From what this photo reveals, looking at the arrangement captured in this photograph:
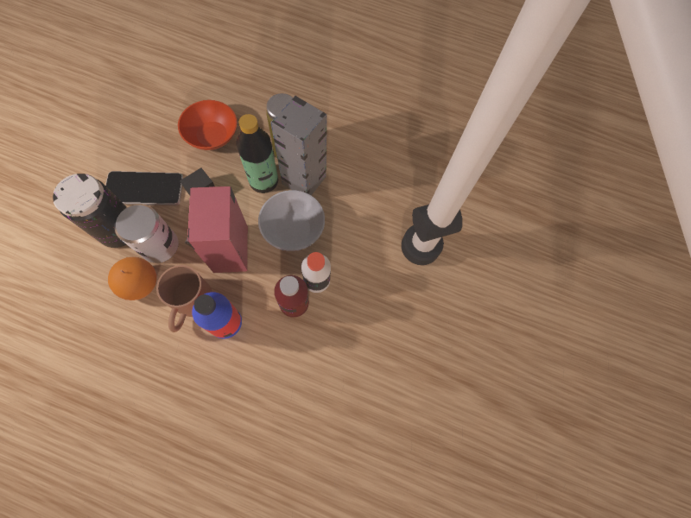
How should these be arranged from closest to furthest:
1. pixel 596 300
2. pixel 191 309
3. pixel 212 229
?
pixel 212 229, pixel 191 309, pixel 596 300

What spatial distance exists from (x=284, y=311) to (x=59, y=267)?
0.44 m

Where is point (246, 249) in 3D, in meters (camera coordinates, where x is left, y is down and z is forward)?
(0.191, -0.018, 0.803)

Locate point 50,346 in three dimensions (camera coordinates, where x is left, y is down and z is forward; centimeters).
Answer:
(52.4, 15.6, 73.7)

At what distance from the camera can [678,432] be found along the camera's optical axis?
74.2 centimetres

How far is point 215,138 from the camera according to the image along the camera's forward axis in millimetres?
892

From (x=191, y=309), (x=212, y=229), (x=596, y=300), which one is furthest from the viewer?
(x=596, y=300)

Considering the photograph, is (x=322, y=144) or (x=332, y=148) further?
(x=332, y=148)

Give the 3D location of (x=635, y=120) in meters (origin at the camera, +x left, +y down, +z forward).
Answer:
(-0.679, -0.325, 0.971)

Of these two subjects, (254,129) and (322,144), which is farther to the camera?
(322,144)

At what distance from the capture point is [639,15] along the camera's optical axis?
0.25m

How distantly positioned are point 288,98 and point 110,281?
450 millimetres

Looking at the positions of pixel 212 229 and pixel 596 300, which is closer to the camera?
pixel 212 229

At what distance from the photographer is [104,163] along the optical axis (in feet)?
2.83

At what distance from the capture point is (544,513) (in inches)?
27.10

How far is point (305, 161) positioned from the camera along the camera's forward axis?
0.72 meters

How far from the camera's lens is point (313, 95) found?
0.95 m

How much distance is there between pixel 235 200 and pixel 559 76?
2.747 ft

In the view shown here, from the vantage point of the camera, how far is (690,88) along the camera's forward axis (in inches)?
9.46

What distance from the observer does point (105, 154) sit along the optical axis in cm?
87.0

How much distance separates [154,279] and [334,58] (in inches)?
25.64

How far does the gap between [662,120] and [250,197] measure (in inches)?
28.21

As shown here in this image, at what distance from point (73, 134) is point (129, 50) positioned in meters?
0.25
